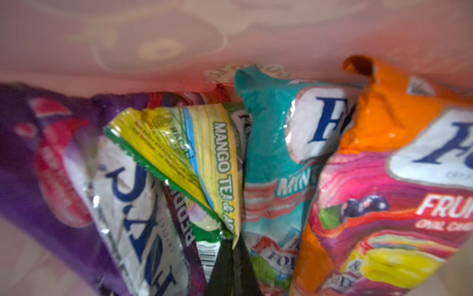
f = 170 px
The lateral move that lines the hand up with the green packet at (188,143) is 0.020 m left.
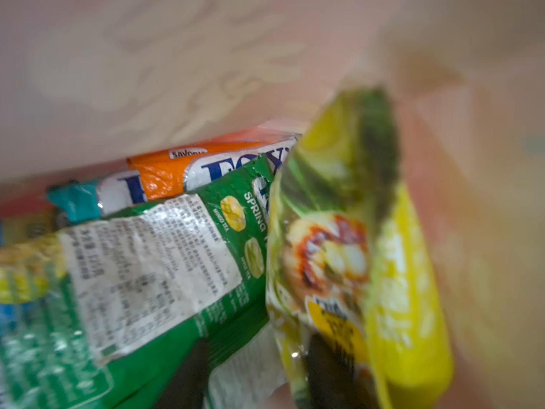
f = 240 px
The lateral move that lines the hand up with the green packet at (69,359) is 0.065 m left.
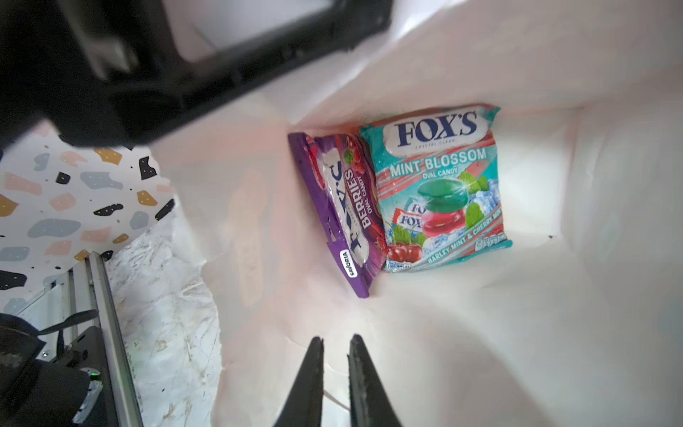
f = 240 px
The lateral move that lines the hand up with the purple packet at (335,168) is 0.002 m left.
